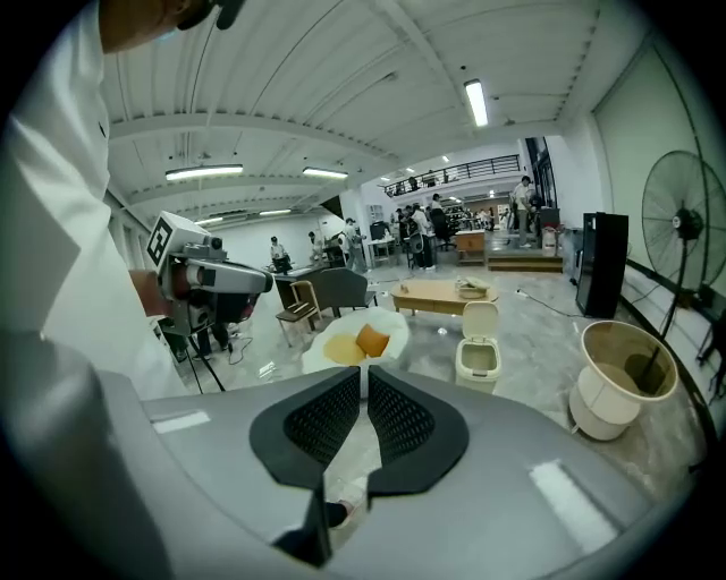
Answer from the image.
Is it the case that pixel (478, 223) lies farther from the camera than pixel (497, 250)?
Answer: yep
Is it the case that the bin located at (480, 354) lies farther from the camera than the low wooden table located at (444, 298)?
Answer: nope
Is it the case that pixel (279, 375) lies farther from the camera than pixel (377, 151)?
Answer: nope
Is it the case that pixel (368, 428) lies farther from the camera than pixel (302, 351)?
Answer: nope
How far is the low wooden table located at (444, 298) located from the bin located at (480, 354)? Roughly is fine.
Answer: That's roughly 0.6 meters.
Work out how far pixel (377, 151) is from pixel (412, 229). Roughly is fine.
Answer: ~1.9 meters
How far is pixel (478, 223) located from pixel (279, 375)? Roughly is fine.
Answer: 6.0 meters or so.
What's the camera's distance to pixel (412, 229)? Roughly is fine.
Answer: About 3.8 meters from the camera.
